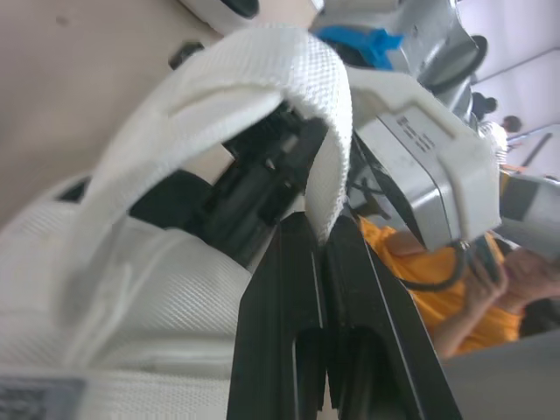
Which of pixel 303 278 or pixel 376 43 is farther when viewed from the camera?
pixel 376 43

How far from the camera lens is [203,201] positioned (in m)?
0.140

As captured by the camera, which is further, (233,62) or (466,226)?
(466,226)

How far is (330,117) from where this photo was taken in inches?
2.70

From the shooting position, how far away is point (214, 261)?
4.47 inches

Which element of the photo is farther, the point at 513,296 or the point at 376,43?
the point at 513,296

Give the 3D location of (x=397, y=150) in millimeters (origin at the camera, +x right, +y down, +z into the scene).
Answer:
(35, -19, 105)

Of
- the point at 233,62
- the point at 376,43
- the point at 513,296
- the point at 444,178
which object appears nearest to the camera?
the point at 233,62

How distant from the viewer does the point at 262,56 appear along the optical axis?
0.063 meters

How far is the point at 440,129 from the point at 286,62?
61 millimetres

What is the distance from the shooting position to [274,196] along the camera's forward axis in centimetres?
13.7

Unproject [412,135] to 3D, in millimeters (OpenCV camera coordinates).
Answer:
(40, -24, 105)

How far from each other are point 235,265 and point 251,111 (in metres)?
0.072

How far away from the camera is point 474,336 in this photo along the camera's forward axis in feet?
3.073

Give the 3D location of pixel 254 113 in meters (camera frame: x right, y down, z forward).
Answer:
(-0.005, -0.018, 0.064)

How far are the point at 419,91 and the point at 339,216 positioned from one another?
5.8cm

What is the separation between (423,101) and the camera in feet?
0.361

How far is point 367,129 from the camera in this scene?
4.44 inches

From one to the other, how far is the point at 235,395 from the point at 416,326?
32 mm

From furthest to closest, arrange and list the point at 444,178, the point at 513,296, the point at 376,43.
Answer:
the point at 513,296
the point at 376,43
the point at 444,178

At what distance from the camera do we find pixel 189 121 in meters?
0.064

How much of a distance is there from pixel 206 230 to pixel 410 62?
0.121 meters
